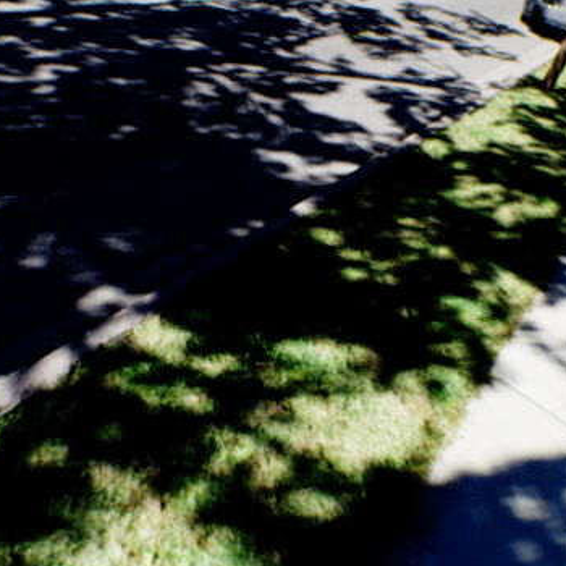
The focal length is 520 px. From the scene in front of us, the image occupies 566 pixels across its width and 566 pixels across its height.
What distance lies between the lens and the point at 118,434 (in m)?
2.80

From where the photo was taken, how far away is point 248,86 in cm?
652

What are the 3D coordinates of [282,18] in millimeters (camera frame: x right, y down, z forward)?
(-1, -4432, 8662)

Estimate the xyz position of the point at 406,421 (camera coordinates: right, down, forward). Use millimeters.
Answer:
(770, 854, 3193)

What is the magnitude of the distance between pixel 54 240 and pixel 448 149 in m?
4.41

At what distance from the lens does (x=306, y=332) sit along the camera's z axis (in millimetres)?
3574

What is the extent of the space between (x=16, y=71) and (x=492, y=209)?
5.28m

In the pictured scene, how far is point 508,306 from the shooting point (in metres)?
4.17

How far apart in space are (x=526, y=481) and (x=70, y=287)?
320 cm

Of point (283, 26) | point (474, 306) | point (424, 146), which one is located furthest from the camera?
point (283, 26)

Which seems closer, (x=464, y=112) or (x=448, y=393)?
(x=448, y=393)

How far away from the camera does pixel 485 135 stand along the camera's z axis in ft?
21.4

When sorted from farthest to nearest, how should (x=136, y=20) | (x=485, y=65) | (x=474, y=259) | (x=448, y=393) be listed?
(x=485, y=65) > (x=136, y=20) > (x=474, y=259) > (x=448, y=393)

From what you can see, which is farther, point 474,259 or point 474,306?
point 474,259

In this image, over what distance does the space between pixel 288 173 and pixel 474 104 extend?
357cm

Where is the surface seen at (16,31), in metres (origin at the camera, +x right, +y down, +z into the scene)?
(-3.26, -3.10, 6.41)

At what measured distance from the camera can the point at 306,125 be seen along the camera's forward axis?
6.06 m

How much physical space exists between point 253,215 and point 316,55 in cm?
425

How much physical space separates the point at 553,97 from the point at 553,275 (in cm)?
478

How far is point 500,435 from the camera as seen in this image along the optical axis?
3249mm

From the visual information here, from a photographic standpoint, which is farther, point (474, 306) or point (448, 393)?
point (474, 306)

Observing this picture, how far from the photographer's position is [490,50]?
9601 millimetres

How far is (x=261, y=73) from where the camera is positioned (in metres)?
6.88
